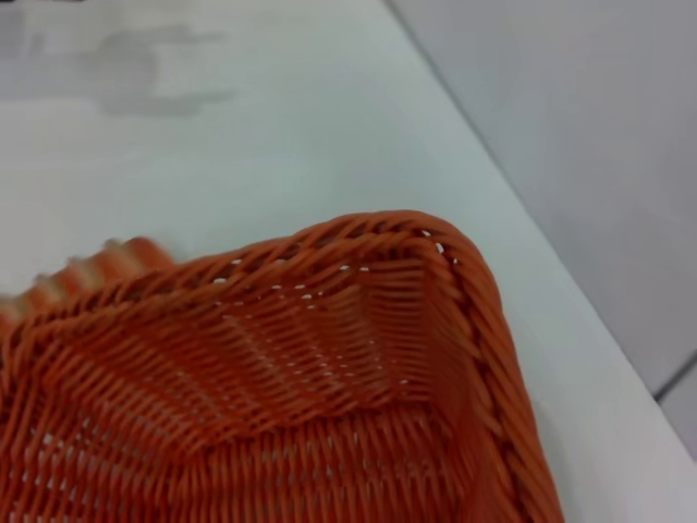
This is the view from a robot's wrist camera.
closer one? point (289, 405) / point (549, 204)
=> point (289, 405)
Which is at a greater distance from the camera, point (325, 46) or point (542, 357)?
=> point (325, 46)
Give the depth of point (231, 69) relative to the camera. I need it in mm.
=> 475
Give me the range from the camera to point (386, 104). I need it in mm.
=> 461
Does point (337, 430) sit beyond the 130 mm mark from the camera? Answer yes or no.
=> Yes.
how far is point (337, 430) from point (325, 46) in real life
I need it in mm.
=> 302
